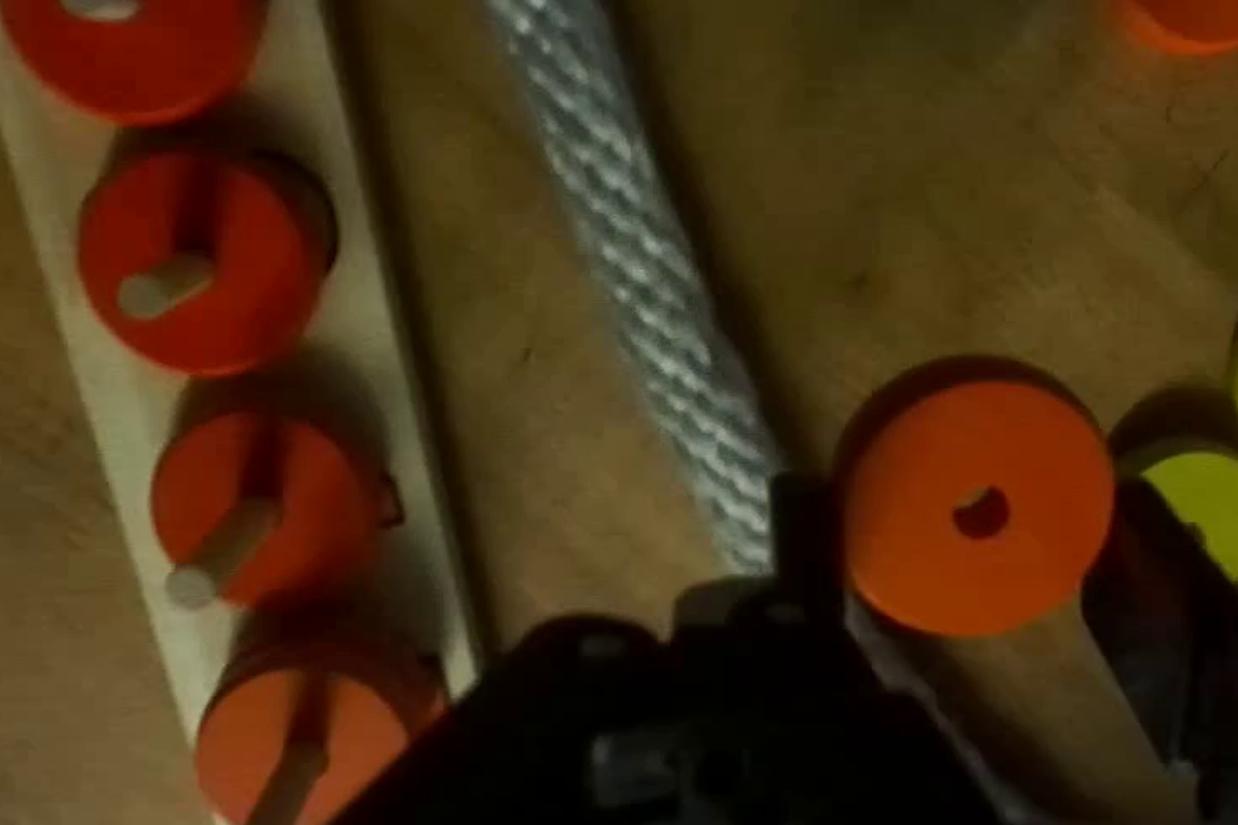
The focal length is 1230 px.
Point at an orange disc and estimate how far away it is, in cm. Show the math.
Position in the image: (979, 486)
Edges: (844, 507), (1111, 507)
Span in pixels = 1111 − 844 = 267 px
True span ≈ 3.5 cm
Depth = focal length × true span / span in pixels = 1230 × 3.5 / 267 = 16.1 cm
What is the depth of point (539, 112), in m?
0.20
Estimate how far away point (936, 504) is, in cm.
15.4
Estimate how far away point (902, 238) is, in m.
0.22
